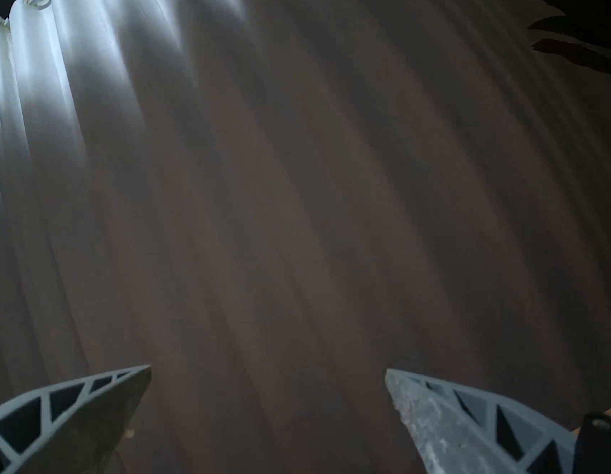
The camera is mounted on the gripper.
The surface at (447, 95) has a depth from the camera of 91.9 centimetres.
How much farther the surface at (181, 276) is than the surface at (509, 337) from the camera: 15.9 centimetres.
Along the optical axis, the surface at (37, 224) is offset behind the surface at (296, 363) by 21.4 centimetres.
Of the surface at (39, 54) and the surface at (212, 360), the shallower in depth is the surface at (212, 360).
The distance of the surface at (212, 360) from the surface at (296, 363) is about 22.8 centimetres.
